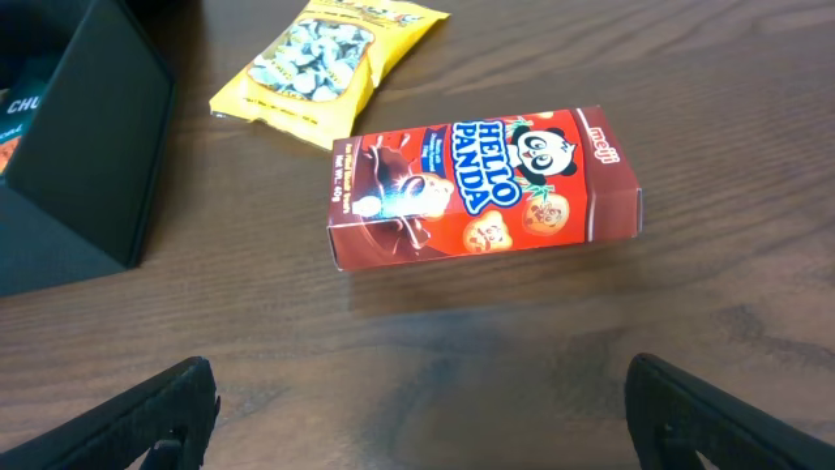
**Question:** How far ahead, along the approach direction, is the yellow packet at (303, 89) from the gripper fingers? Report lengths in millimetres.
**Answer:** Approx. 221 mm.

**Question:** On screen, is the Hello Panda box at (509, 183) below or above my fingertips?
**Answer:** Above.

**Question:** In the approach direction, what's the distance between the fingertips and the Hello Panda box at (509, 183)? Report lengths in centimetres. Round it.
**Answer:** Approx. 11 cm.

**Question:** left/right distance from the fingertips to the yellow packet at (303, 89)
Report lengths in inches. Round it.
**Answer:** 3 in left.

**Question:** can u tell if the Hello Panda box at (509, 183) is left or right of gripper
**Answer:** Right.

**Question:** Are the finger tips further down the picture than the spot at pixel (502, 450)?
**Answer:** No.

